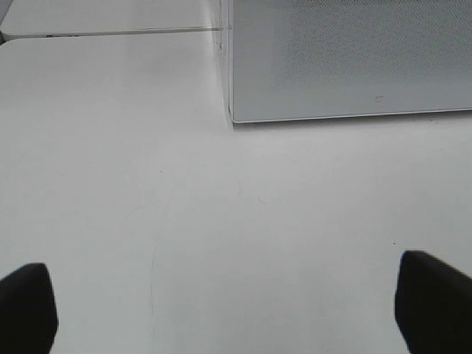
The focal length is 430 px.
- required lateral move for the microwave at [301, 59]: Right.
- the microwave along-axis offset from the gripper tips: 38.7 cm.
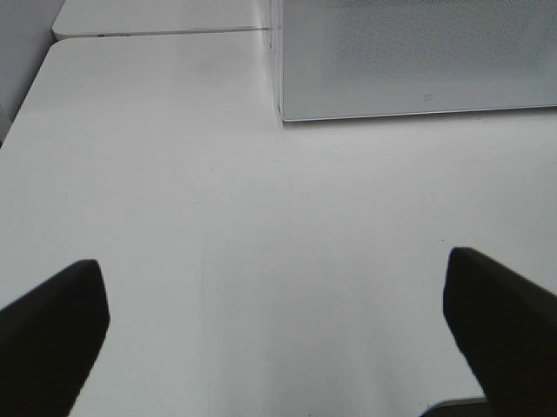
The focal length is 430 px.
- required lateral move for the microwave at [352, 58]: Right.
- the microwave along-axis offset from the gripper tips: 38.3 cm.
